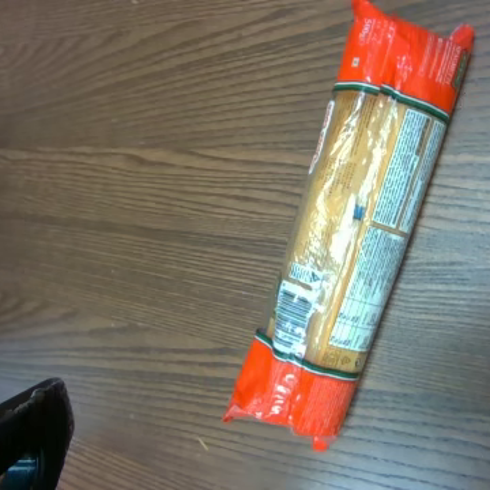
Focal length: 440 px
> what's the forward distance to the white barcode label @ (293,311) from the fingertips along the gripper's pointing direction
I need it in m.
0.173 metres or so.
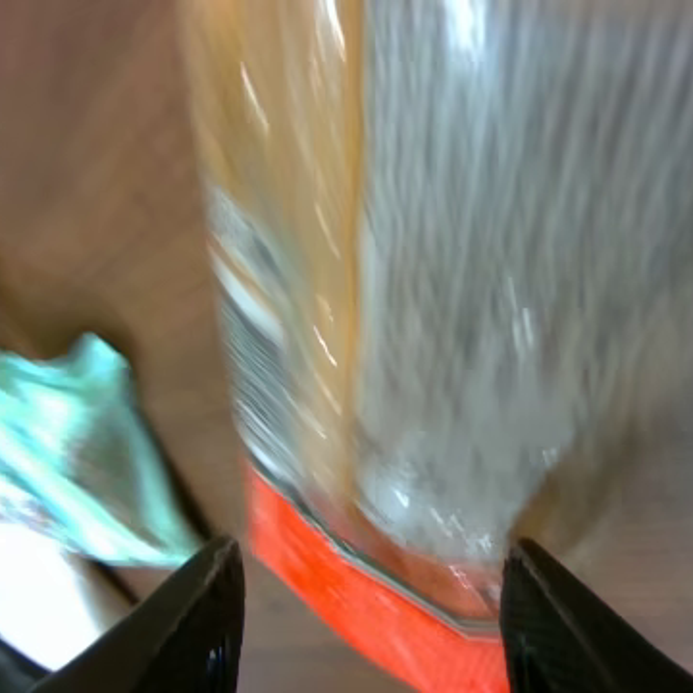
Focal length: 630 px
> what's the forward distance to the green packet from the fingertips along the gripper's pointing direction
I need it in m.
0.093 metres or so.
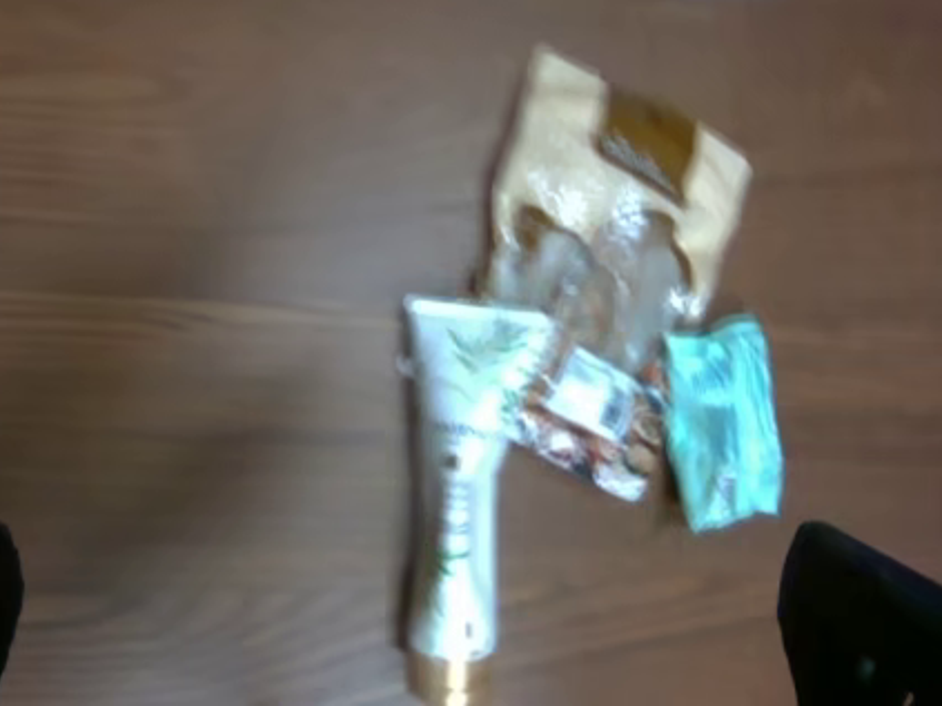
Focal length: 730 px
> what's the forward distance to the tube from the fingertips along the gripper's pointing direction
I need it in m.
0.281 metres or so.
